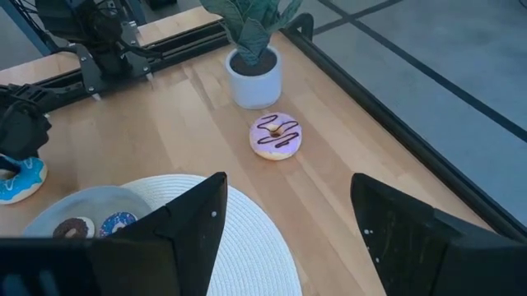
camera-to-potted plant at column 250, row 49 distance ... 414 mm
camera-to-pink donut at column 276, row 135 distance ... 419 mm
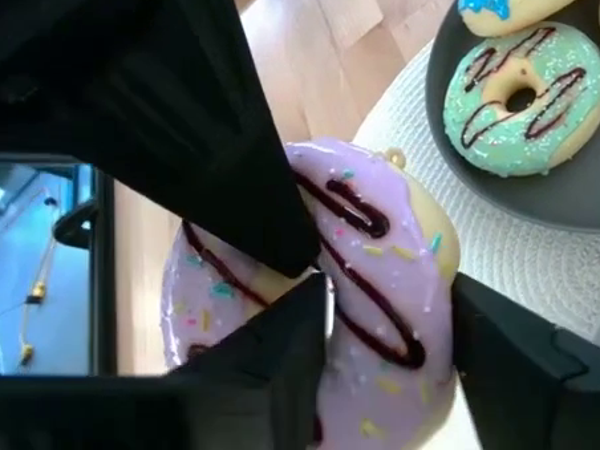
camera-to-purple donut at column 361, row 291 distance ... 97 mm
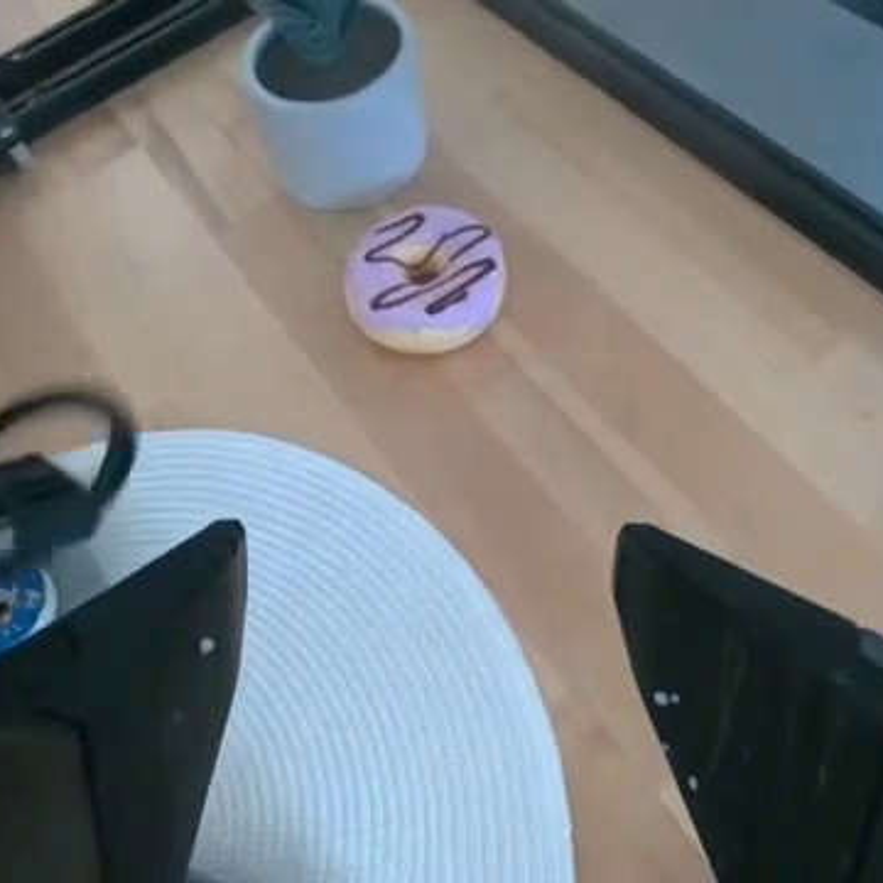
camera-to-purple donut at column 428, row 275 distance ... 400 mm
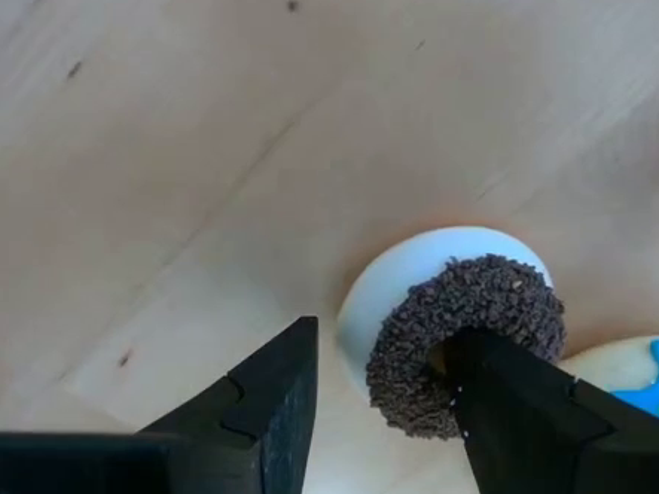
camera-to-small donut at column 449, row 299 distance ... 93 mm
